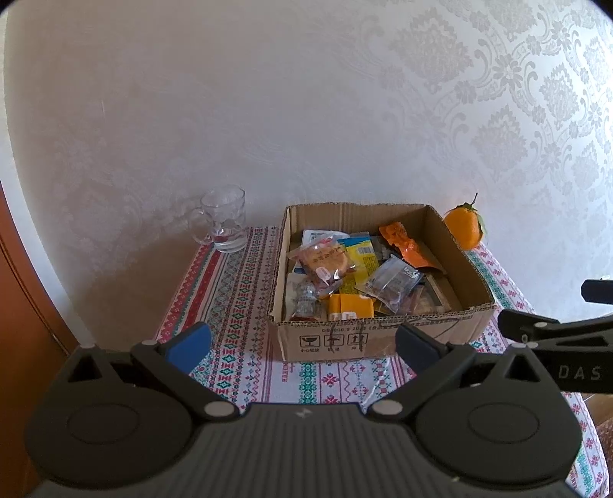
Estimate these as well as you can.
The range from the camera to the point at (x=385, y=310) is 0.321 m.
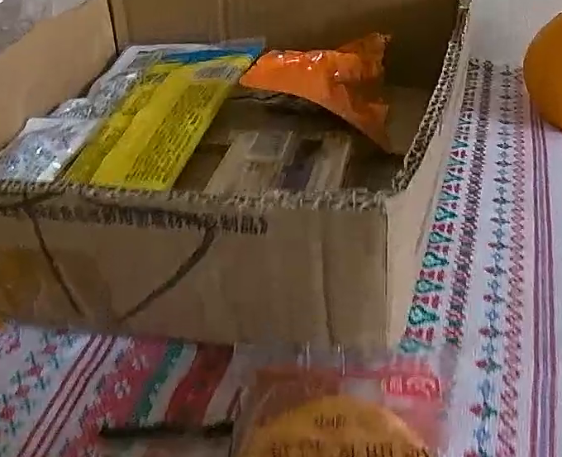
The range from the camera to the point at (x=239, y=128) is 0.311 m.
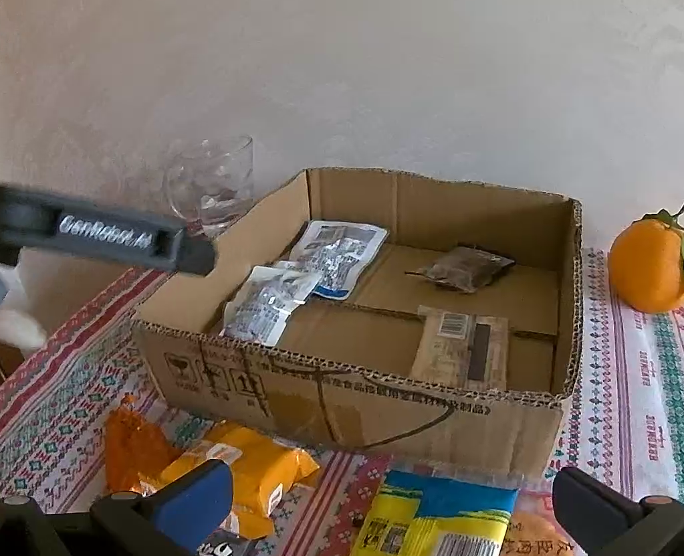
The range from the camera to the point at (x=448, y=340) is 0.299 m.
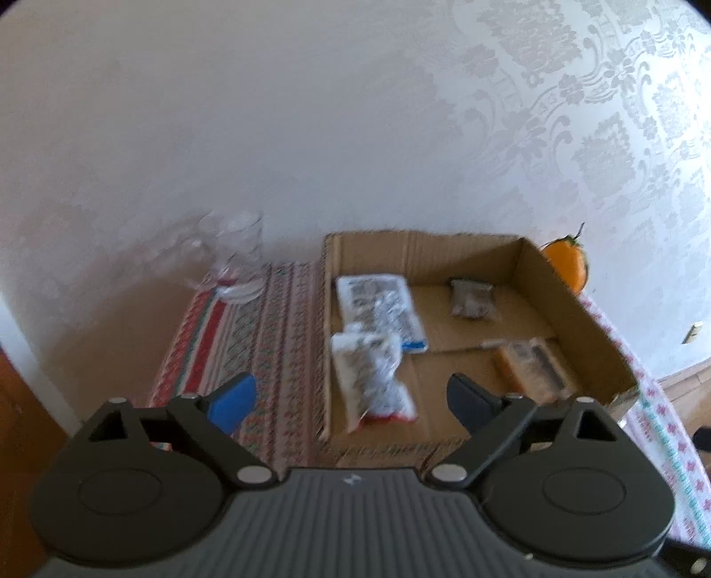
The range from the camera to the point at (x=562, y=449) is 0.060 m.
